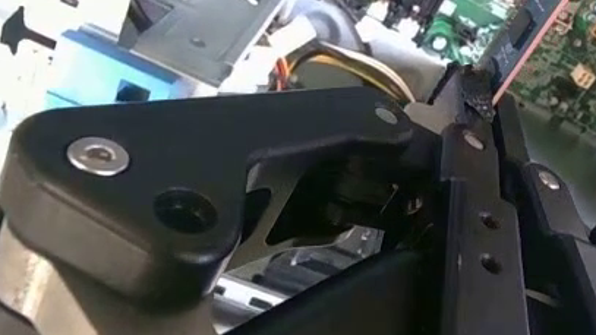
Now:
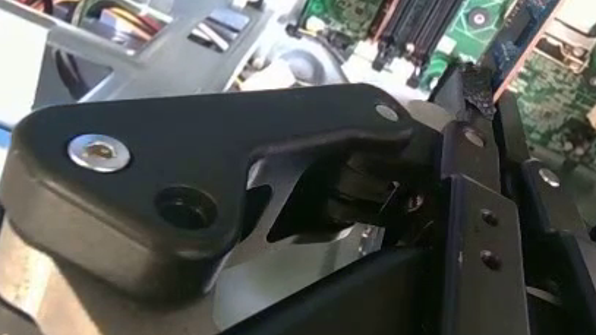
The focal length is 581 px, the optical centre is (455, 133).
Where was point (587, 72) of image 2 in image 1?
[571, 34]
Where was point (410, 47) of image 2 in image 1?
[416, 8]
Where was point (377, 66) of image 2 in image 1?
[386, 24]
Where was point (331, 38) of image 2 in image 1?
[347, 0]
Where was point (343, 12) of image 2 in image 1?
out of view
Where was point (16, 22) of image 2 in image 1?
out of view
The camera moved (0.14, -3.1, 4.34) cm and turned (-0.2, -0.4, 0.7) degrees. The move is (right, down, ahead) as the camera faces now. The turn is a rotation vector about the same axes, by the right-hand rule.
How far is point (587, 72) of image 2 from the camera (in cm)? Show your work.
Match in image 1: (571, 34)
Lens distortion: small
Corrected for the turn = (571, 34) rotated by (0.2, 0.4, -0.7) degrees = (574, 30)
Disparity in y = 30 - 72 = -42 px
Pixels from centre = 30 - 133 = -103 px
Depth = (focal length · move down - pixels from centre · move ahead) / disparity = (581 · (-3.1) - (-103) · 4.34) / (-42) = (-1801.1 - (-447.02)) / (-42) = -1354.08 / (-42) = 32.2 cm
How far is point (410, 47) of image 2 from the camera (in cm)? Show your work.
Match in image 1: (416, 8)
Lens distortion: small
Corrected for the turn = (416, 8) rotated by (0.2, 0.4, -0.7) degrees = (419, 6)
Disparity in y = 6 - 47 = -41 px
Pixels from centre = 6 - 133 = -127 px
Depth = (focal length · move down - pixels from centre · move ahead) / disparity = (581 · (-3.1) - (-127) · 4.34) / (-41) = (-1801.1 - (-551.18)) / (-41) = -1249.92 / (-41) = 30.5 cm
